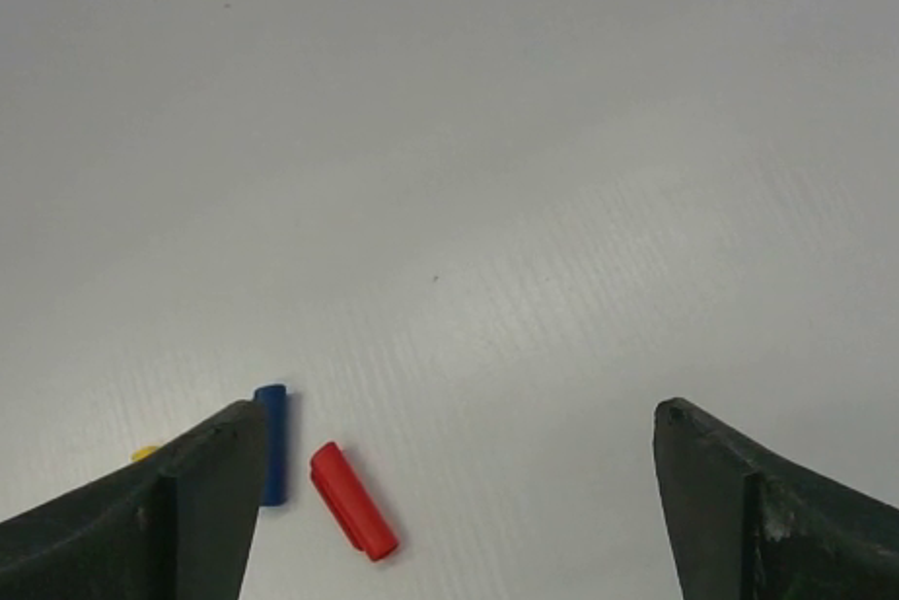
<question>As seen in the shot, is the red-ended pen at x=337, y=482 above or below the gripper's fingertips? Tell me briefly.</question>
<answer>In the shot, the red-ended pen at x=337, y=482 is below the gripper's fingertips.</answer>
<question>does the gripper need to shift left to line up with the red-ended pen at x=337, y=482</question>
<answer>yes</answer>
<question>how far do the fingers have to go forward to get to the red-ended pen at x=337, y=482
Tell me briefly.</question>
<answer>Around 4.1 centimetres to go.</answer>
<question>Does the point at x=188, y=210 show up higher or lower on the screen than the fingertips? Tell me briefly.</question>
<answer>The point at x=188, y=210 is higher in the photo.</answer>
